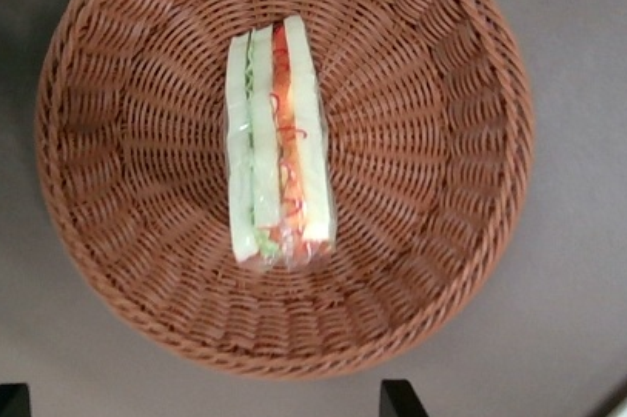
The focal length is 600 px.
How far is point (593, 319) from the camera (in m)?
0.419
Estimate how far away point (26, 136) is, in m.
0.418
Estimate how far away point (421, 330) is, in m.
0.368
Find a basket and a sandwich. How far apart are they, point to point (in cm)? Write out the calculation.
Basket: at (127, 265), depth ~ 39.3 cm
Sandwich: at (279, 145), depth ~ 31.0 cm
Gap in the image plane ~ 12.4 cm
Depth gap = 39.3 - 31.0 = 8.3 cm
Total distance = sqrt(gap in the image plane**2 + depth gap**2) = sqrt(12.4**2 + 8.3**2) = 14.9 cm
